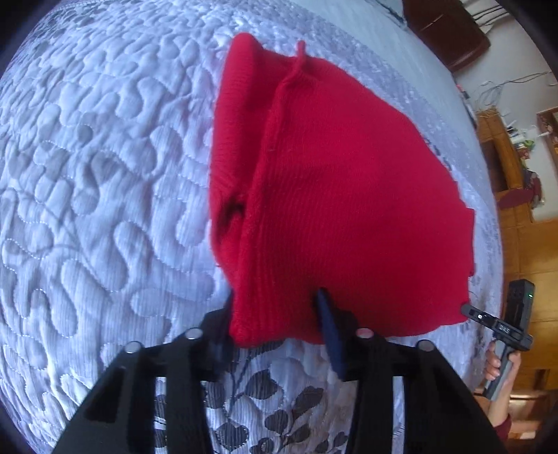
Comparing point column 318, row 77 and point column 155, row 365, the smaller distance from the camera belongs to point column 155, row 365.
Point column 366, row 197 appears at a camera distance of 15.3 centimeters.
The estimated depth of point column 235, row 272 from the camera is 10.4 centimeters.
Relative to the camera, point column 268, row 283 sits at a depth of 10.5 centimeters.
When point column 226, row 397 and point column 236, row 96 are compared by distance to the camera, the closer is point column 226, row 397.
